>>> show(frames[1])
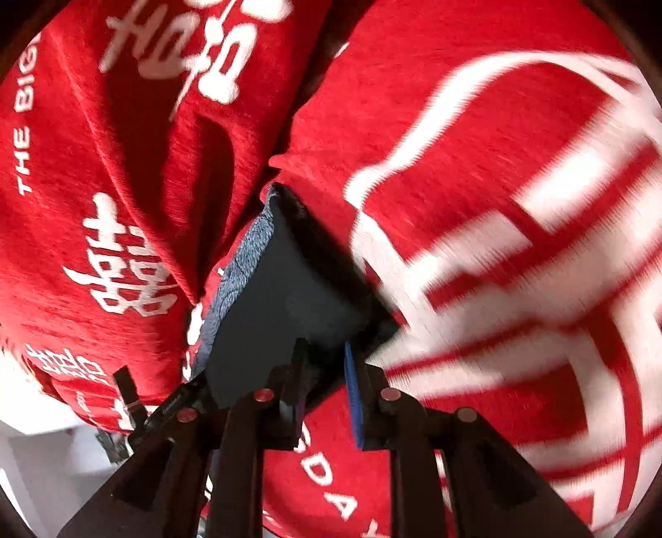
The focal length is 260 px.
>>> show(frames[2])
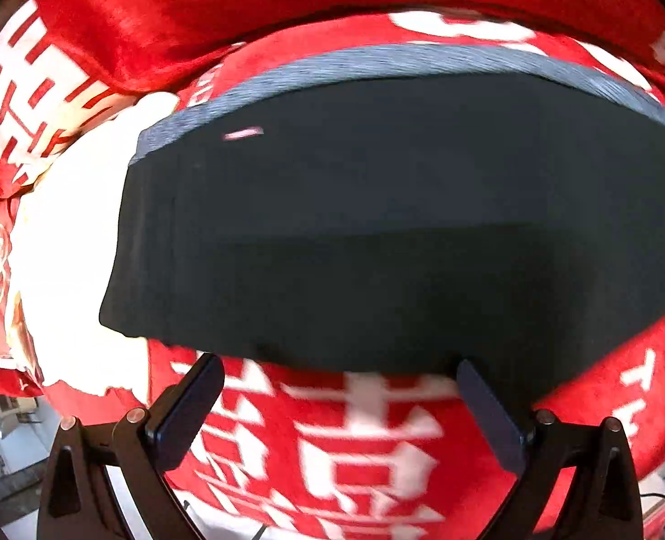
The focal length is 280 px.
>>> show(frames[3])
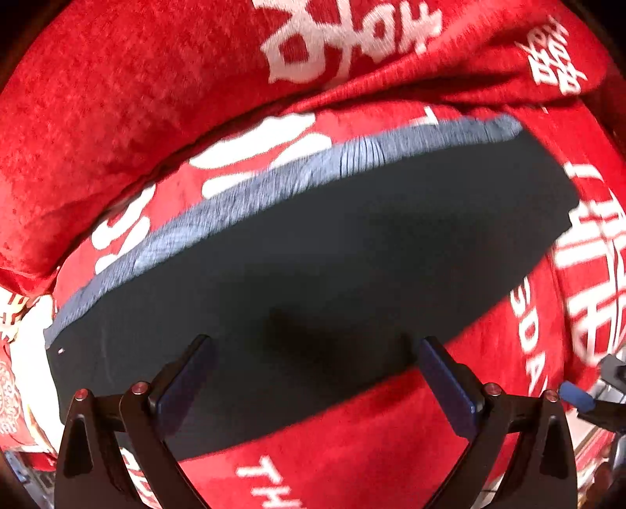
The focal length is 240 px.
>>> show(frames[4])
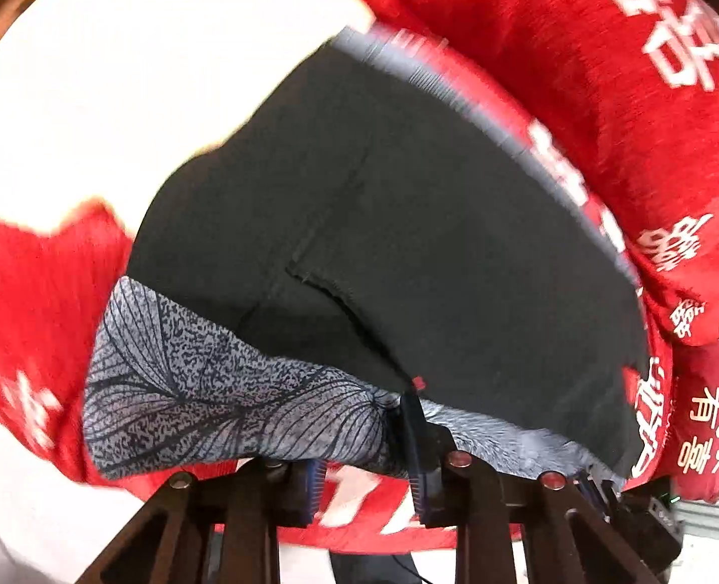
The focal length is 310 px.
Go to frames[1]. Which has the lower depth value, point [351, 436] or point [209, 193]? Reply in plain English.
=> Comparing point [351, 436] with point [209, 193], the nearer to the camera is point [351, 436].
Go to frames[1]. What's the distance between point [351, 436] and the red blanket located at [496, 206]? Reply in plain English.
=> As the crow flies, point [351, 436] to the red blanket located at [496, 206] is 16.8 cm.
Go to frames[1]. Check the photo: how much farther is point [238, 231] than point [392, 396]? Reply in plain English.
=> The extra depth of point [238, 231] over point [392, 396] is 17.3 cm.
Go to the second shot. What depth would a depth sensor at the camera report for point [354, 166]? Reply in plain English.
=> The distance from the camera to point [354, 166] is 11.4 cm.
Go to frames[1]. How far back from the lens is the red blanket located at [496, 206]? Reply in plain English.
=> The red blanket located at [496, 206] appears at a camera distance of 8.0 cm.
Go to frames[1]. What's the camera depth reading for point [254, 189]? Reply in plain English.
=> The range from the camera to point [254, 189] is 21.6 cm.
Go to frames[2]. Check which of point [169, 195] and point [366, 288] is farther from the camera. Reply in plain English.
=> Between point [366, 288] and point [169, 195], the one that lies farther from the camera is point [169, 195].
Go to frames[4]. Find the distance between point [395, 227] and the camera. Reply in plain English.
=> Point [395, 227] is at a depth of 16.5 cm.
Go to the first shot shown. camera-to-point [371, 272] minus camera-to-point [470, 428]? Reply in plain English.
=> Point [371, 272] is farther from the camera than point [470, 428] by 8.2 cm.
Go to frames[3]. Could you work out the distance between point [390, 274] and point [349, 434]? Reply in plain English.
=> Straight-line distance, point [390, 274] to point [349, 434]: 13.2 cm.
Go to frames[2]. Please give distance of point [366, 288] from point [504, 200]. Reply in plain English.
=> Measured in 3D, the distance from point [366, 288] to point [504, 200] is 6.8 cm.
